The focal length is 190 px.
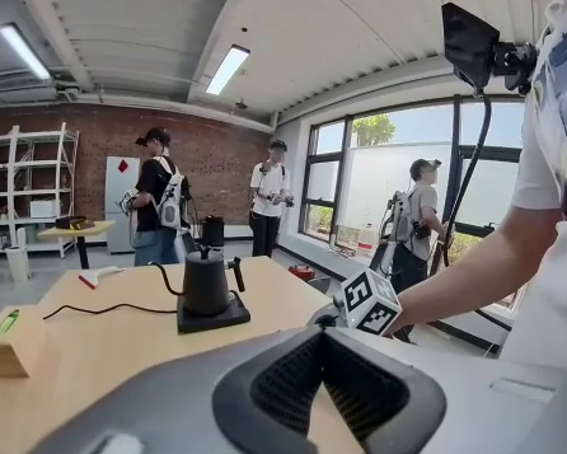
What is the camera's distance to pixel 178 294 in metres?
0.482

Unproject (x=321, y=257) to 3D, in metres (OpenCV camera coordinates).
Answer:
(0.581, 0.483, 2.946)

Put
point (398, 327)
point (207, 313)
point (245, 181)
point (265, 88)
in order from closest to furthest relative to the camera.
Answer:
point (398, 327), point (207, 313), point (265, 88), point (245, 181)

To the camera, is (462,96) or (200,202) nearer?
(462,96)

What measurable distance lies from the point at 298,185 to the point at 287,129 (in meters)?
1.233

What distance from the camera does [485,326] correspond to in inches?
40.03

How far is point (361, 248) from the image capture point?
2402mm

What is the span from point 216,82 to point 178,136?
1.621m

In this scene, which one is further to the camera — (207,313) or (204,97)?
(204,97)

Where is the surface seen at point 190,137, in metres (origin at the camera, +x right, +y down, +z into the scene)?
(-1.824, -1.684, 3.442)

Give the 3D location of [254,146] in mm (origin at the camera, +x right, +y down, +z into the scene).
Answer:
(-659, -1750, 4107)

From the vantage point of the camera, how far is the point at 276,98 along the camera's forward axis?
3216 mm

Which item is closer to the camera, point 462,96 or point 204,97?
point 462,96

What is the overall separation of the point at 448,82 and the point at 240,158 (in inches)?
147.61

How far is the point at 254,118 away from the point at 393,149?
2.984m

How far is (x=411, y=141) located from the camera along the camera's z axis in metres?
1.959

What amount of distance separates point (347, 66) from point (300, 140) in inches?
64.73

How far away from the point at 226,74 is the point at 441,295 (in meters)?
2.759

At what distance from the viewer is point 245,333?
474 mm

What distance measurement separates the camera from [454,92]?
134.2 cm

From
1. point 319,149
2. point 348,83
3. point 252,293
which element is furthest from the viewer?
point 319,149

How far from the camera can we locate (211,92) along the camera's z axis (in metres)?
2.435

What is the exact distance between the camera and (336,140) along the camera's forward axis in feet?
10.139
